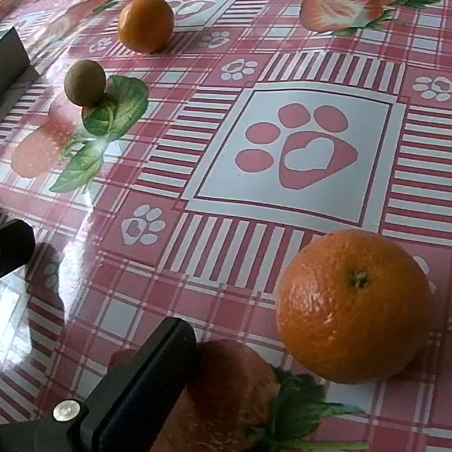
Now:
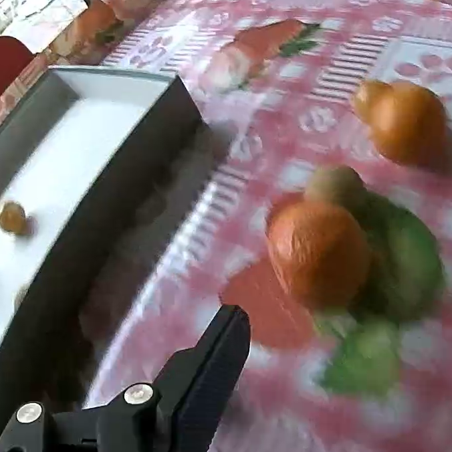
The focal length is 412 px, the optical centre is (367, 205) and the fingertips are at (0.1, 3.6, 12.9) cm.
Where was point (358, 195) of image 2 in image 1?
[102, 71]
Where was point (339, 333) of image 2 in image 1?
[71, 154]
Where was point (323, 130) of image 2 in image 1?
[102, 49]
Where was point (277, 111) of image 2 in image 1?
[78, 46]
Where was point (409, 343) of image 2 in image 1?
[112, 150]
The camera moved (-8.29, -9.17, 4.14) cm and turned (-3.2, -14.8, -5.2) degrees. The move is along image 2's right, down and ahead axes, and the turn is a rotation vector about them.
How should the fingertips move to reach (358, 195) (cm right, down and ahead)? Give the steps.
Match in image 1: (102, 71)
Lens distortion: too large to triangulate
Depth ≈ 16.7 cm
Right of the camera = (x − centre x) × depth / focal length = (358 − 367) × 16.7 / 412 = -0.4 cm
Down from the camera = (y − centre y) × depth / focal length = (195 − 205) × 16.7 / 412 = -0.4 cm
Offset = (right, down, depth) − fingertips = (-0.4, -0.4, 16.7) − (0.1, 3.6, 12.9) = (-0.5, -4.0, 3.8) cm
If I closed now, would that point be between the fingertips? no
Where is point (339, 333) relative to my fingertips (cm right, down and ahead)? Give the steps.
Match in image 1: (71, 154)
Lens distortion: too large to triangulate
Depth ≈ 14.6 cm
Right of the camera ≈ -1.0 cm
Down from the camera ≈ 4.7 cm
Offset = (right, down, depth) − fingertips = (-1.0, 4.7, 14.6) − (0.1, 3.6, 12.9) = (-1.1, 1.1, 1.7) cm
If I closed now, would that point be between the fingertips? maybe
